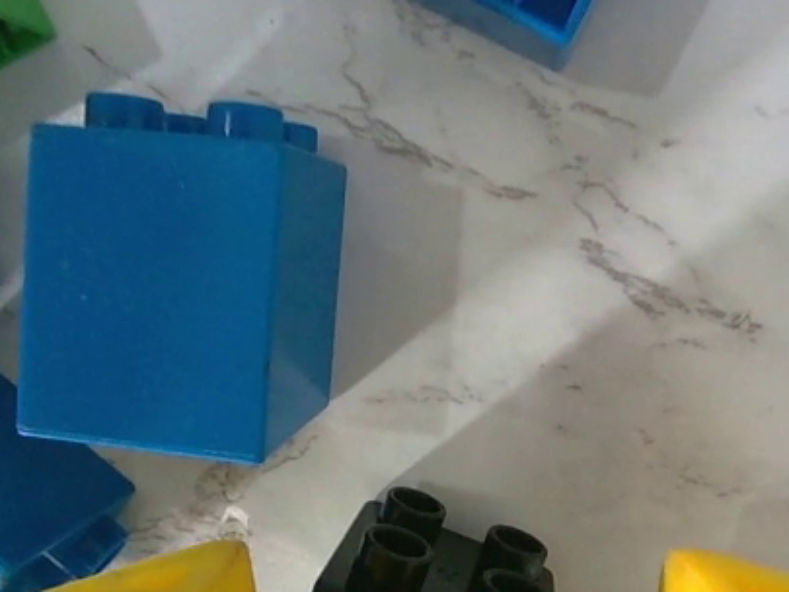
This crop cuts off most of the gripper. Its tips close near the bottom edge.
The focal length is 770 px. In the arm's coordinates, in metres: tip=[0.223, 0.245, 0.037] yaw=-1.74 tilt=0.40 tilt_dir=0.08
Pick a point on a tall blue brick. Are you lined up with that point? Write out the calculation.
Tall blue brick: at (182, 293)
Where the gripper would land: (472, 533)
Error right in the image ≈ -0.032 m
Error up in the image ≈ 0.035 m
Image right, in the arm's axes = (cos(yaw), sin(yaw)) = (cos(-1.74), sin(-1.74)) = (-0.168, -0.986)
Image up, in the arm's axes = (-sin(yaw), cos(yaw)) = (0.986, -0.168)
Move = error right · image right + error up · image up = -0.032 · (-0.168, -0.986) + 0.035 · (0.986, -0.168) = (0.040, 0.026) m
New position = tip + move = (0.223, 0.245) + (0.040, 0.026) = (0.263, 0.271) m
Length of the move = √(0.040² + 0.026²) = 0.048 m
Lined up (within 0.02 m)? 0.048 ≥ 0.02, so no
